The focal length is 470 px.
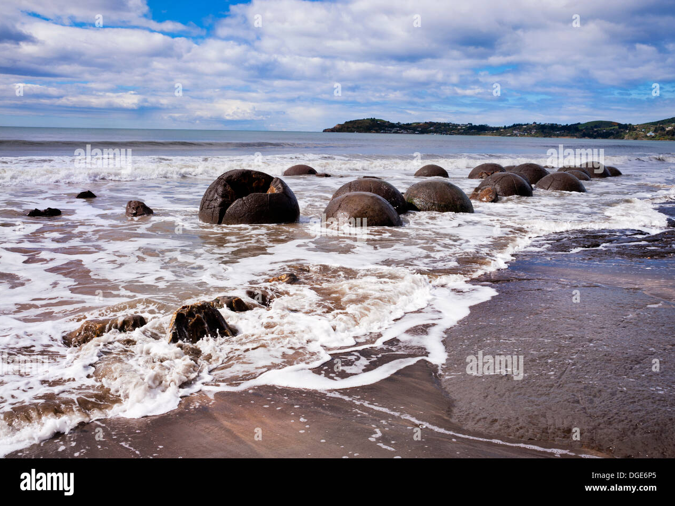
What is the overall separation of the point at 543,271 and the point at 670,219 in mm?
6575

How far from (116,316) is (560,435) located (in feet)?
11.7

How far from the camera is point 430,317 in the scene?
14.8 feet

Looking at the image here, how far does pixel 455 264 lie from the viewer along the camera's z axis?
6392mm

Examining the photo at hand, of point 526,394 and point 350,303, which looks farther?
point 350,303

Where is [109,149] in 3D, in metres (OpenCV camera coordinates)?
(-15.14, -6.87, 31.56)

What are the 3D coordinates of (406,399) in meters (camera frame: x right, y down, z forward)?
(0.44, 0.93, 3.00)

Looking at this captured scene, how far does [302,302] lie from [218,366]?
1.42m

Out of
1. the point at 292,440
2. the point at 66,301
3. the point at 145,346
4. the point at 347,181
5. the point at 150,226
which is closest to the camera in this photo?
the point at 292,440

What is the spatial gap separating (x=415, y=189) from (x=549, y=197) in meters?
5.71

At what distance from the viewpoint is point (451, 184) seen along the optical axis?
11.2 metres

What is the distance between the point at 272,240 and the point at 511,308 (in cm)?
425

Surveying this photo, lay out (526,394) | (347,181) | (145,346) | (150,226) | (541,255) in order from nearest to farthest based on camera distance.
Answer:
(526,394) → (145,346) → (541,255) → (150,226) → (347,181)

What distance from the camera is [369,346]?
384 centimetres

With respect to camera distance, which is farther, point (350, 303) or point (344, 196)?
point (344, 196)

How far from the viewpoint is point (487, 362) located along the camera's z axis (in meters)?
3.48

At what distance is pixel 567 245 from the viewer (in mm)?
7779

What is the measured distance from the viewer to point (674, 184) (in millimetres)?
19445

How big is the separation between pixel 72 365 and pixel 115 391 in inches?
22.4

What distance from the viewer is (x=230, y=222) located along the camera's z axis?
29.3 feet

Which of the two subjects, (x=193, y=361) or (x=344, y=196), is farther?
(x=344, y=196)

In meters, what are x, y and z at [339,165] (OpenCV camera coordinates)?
(0.09, -4.68, 25.27)

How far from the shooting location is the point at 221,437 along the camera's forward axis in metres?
2.52
